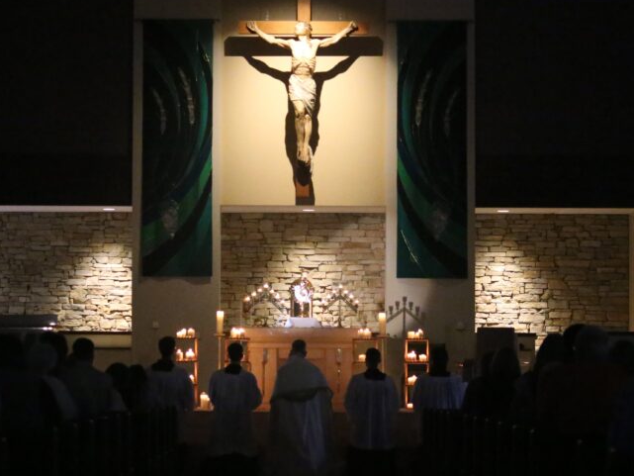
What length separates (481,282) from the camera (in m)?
18.3

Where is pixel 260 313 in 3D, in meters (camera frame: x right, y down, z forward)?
(-0.71, 0.94, 17.75)

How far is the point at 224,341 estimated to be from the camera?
53.6 feet

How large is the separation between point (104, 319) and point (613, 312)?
21.1ft

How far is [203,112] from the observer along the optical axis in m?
16.9

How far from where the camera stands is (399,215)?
1686cm

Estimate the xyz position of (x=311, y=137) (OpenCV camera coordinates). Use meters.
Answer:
(-0.07, -1.21, 17.03)

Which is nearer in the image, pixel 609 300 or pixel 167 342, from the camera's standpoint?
pixel 167 342

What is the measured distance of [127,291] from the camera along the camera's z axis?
1802 cm

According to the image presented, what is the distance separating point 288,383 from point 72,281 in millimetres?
5913

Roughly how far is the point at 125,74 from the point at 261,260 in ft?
9.57

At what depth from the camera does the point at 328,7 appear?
56.3ft

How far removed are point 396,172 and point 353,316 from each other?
1992mm

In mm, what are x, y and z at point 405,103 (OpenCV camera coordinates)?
(1048, -1602, 16959)

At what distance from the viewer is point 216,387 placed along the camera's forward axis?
13033mm

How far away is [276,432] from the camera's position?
12920 mm

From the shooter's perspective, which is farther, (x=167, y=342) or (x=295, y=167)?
(x=295, y=167)

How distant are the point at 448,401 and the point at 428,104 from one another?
4.85 metres

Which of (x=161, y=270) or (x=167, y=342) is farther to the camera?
(x=161, y=270)

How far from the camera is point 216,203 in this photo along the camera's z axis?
16882mm

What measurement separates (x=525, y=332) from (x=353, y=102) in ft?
12.2
